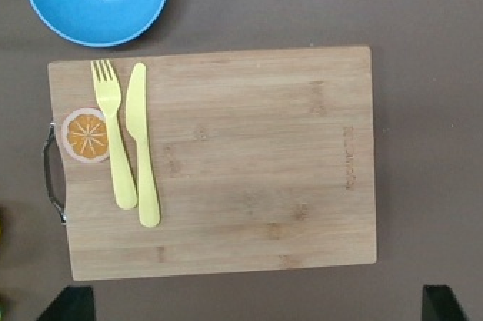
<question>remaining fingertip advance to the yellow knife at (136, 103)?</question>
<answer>40 cm</answer>
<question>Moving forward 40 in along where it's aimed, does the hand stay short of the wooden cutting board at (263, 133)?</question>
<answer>No</answer>
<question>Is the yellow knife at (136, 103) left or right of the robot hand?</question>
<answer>Left</answer>
